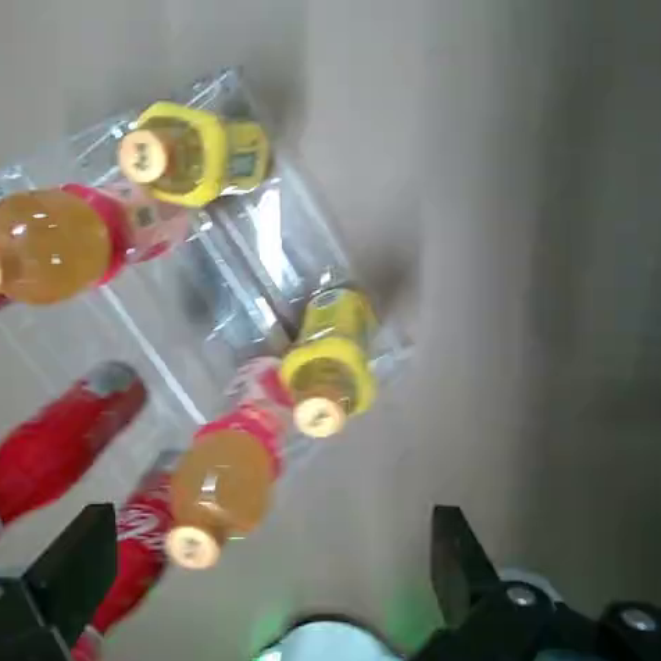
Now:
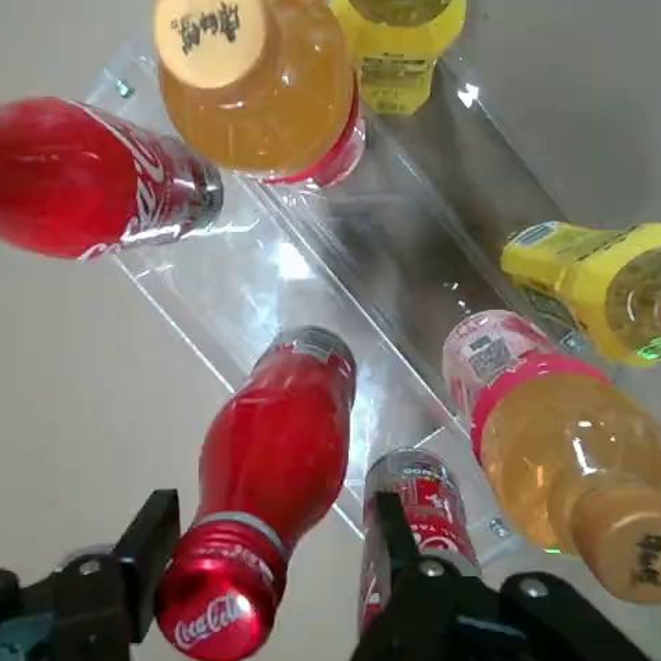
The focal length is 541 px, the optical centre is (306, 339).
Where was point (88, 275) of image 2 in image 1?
hidden
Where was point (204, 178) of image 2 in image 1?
hidden
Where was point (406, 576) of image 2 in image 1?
on the gripper
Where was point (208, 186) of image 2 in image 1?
hidden
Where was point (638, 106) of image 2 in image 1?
[420, 213]
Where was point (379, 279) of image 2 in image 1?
[222, 307]
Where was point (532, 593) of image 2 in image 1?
on the gripper
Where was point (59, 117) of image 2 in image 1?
out of view
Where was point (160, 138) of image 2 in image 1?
out of view
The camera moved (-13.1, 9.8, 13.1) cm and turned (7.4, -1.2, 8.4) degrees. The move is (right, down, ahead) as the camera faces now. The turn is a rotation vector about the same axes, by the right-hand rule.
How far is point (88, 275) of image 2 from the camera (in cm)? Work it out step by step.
Match in image 1: hidden, so can't triangulate
Depth by eye ≈ 45.5 cm
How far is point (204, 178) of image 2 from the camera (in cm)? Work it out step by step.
Match in image 1: hidden, so can't triangulate
Depth by eye ≈ 25.2 cm
